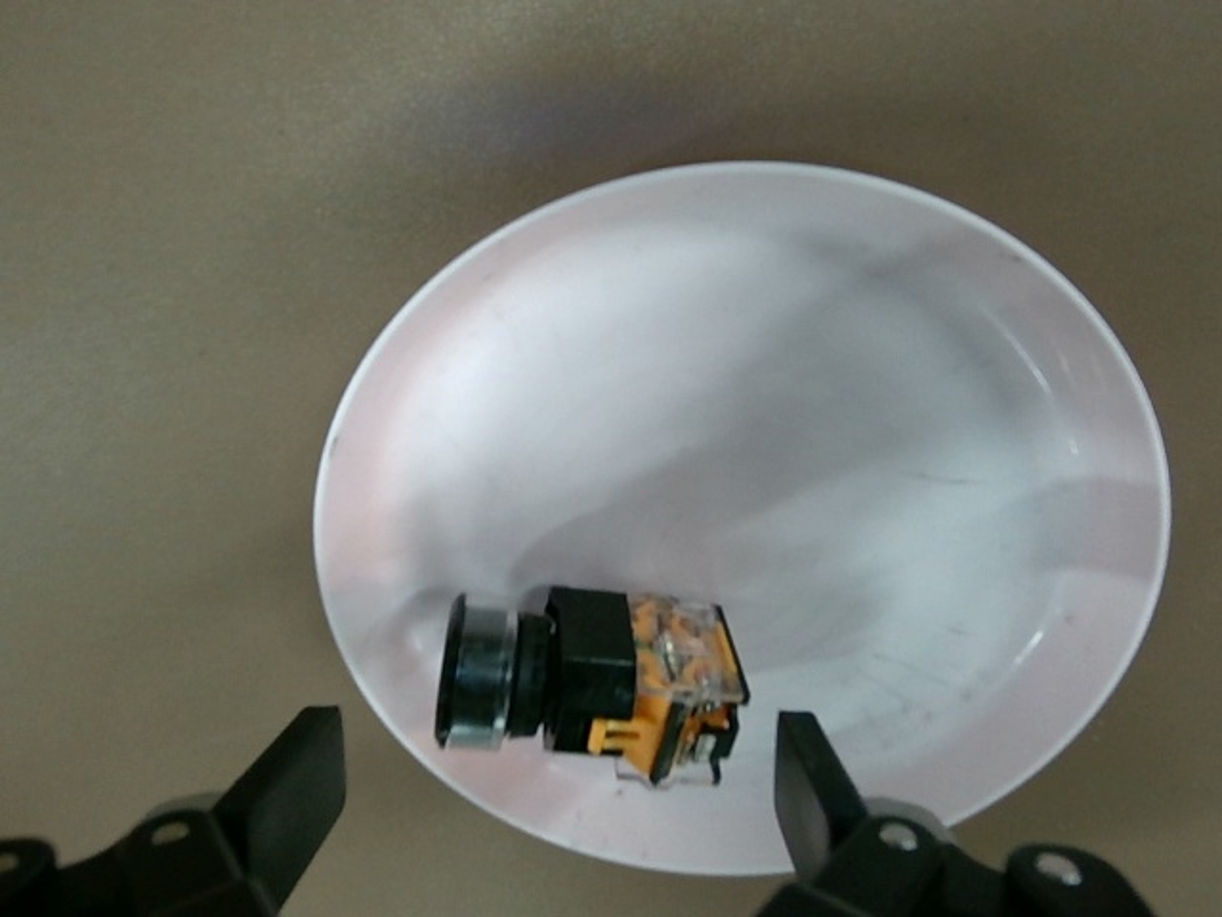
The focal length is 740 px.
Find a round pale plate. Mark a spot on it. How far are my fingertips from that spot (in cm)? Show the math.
Where the fingertips would meet: at (567, 730), depth ≈ 16.4 cm
Round pale plate: at (795, 396), depth ≈ 16.2 cm
Forward = object depth - fingertip depth = 16.2 - 16.4 = -0.2 cm
Right of the fingertips ≈ 5.0 cm
Down from the fingertips ≈ -7.4 cm
Straight-line distance = √(forward² + right² + down²) = √((-0.2)² + 5.0² + (-7.4)²) = 8.9 cm
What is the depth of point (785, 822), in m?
0.139
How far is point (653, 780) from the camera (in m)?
0.166
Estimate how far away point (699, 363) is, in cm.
16.0
